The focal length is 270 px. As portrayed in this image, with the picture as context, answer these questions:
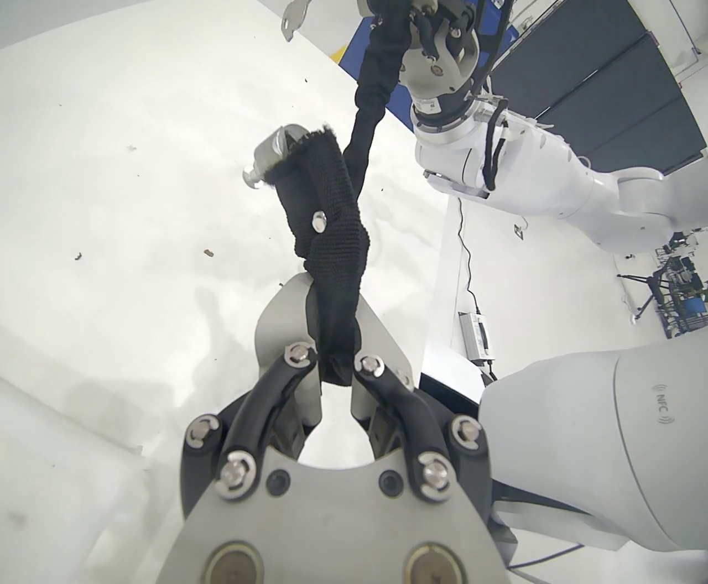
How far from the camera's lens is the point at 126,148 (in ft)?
0.836

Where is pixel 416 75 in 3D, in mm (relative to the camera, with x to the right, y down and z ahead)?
(70, -197, 227)

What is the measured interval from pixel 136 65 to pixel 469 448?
0.481m

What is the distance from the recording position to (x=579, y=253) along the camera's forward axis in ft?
10.319

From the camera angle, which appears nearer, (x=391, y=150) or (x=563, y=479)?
(x=563, y=479)

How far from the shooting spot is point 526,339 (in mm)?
1814

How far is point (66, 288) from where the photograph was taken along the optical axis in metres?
0.193

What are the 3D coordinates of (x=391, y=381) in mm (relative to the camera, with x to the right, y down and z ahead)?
(17, 27, 83)

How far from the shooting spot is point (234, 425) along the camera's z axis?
70 mm

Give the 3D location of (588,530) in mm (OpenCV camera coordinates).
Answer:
(287, 269, 264)

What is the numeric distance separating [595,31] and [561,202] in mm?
4008

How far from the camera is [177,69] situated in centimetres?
32.2

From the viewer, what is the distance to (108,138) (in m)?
0.249

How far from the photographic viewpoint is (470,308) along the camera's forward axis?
1.568 metres

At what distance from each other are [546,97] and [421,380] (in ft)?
13.530

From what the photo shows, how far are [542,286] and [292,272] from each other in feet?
8.825

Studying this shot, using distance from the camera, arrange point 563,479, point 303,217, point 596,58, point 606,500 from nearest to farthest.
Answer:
point 303,217
point 606,500
point 563,479
point 596,58

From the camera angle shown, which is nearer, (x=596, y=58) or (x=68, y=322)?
(x=68, y=322)

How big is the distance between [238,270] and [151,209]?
0.098 m

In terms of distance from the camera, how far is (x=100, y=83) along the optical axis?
26.2cm

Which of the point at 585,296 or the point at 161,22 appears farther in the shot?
the point at 585,296

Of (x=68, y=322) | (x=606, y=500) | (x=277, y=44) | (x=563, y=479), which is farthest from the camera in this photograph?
(x=277, y=44)

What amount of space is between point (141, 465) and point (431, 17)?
38.3 centimetres
